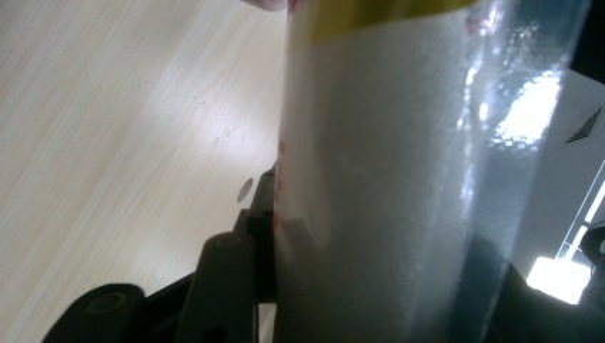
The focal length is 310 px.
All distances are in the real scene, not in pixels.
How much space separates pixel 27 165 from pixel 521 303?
21.9cm

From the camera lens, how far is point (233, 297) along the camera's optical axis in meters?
0.06

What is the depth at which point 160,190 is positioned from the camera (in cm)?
29.0

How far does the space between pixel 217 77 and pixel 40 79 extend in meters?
0.16

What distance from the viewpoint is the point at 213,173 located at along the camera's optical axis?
14.97 inches

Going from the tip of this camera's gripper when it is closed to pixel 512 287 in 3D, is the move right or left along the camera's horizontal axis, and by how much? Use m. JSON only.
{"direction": "right", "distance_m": 0.036}

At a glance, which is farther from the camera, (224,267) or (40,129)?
(40,129)

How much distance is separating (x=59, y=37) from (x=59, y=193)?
3.69 inches

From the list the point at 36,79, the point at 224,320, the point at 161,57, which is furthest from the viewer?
the point at 161,57

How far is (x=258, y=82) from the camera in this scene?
38.0cm

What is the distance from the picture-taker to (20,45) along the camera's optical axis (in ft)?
0.45

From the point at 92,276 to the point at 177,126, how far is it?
144 millimetres

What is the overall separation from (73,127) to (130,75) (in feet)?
0.16

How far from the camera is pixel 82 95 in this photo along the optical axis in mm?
174

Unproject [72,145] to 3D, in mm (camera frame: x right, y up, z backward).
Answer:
(-136, 16, -182)

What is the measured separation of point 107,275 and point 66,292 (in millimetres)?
39

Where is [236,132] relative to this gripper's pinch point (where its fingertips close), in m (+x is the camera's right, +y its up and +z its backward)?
(-0.091, 0.055, -0.275)

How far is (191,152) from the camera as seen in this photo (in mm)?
312

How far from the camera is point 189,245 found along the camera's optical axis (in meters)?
0.41

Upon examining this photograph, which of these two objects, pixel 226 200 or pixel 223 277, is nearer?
pixel 223 277

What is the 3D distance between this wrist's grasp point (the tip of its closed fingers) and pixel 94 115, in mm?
159

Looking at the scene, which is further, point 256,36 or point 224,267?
point 256,36

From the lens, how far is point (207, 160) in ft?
1.16

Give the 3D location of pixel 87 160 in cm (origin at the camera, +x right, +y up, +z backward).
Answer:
(-13.8, 0.7, -19.8)

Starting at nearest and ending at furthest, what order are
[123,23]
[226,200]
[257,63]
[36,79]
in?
1. [36,79]
2. [123,23]
3. [257,63]
4. [226,200]

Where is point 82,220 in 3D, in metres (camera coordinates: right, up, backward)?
(-0.155, -0.035, -0.217)

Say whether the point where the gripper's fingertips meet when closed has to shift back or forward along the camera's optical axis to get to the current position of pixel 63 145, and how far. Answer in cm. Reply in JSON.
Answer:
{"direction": "forward", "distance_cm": 6.5}
